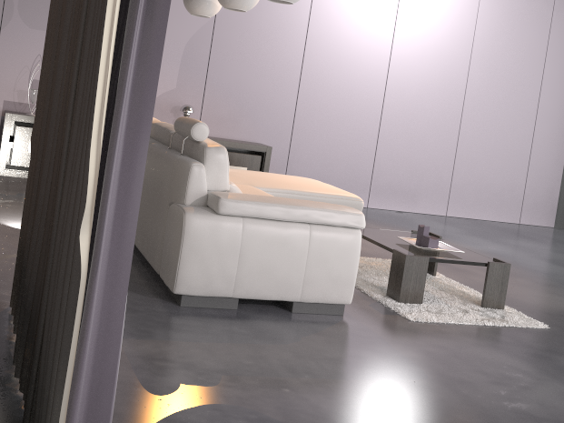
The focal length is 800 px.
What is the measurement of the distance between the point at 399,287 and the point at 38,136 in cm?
226

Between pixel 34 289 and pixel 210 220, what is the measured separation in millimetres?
1356

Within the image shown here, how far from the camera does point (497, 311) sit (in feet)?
15.5

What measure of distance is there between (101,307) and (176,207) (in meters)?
1.79

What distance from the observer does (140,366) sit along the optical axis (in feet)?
9.80

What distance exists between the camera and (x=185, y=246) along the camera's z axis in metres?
3.76

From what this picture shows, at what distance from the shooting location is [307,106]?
8378 millimetres

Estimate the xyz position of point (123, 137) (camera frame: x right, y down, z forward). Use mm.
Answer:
(-410, -189, 2060)

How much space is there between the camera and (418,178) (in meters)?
8.98

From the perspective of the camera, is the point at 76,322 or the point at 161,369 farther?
the point at 161,369

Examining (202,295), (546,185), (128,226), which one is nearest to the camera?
(128,226)

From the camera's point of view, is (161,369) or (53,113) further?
(161,369)

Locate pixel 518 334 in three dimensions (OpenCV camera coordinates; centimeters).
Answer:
(123, 63, 434)

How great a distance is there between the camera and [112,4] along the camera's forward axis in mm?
1549

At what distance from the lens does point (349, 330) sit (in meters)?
3.89

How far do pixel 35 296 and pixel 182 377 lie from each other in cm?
68

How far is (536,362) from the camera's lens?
3.86 metres

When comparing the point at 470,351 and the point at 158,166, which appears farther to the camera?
the point at 158,166

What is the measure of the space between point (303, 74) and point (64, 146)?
627cm

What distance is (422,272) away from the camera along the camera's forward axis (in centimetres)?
458

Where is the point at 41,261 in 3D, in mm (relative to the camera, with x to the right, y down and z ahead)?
(-740, 152, 2492)

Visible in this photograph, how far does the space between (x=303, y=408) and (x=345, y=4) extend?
6.20 metres

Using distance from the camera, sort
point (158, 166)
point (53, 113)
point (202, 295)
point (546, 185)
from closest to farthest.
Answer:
point (53, 113)
point (202, 295)
point (158, 166)
point (546, 185)
